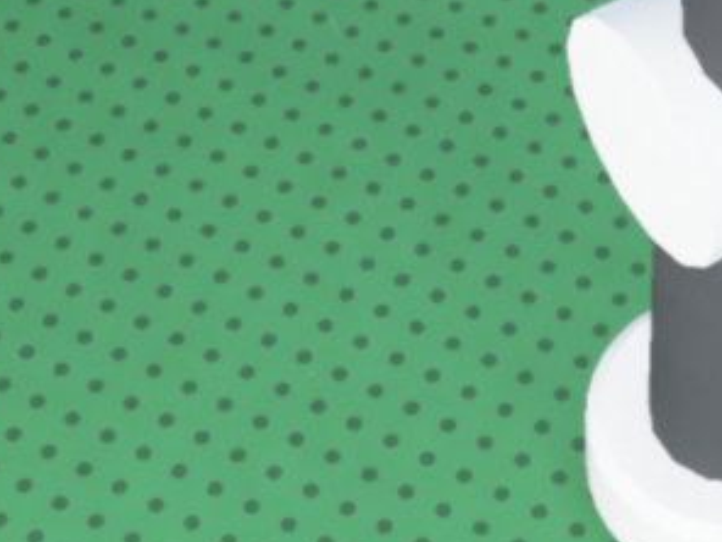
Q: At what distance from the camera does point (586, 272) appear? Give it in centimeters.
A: 74.8
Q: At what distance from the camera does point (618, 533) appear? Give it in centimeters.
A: 69.3
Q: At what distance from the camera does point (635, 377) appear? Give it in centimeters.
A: 68.8
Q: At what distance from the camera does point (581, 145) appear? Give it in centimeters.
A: 77.2
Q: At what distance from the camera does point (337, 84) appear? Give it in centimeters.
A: 79.1
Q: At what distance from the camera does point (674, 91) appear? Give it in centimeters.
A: 51.6
